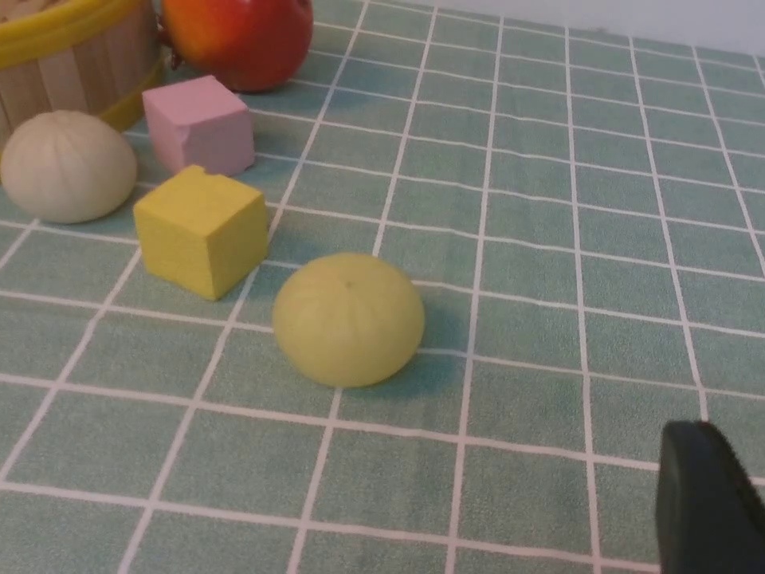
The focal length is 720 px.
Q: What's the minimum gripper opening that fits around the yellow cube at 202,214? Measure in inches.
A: 2.1
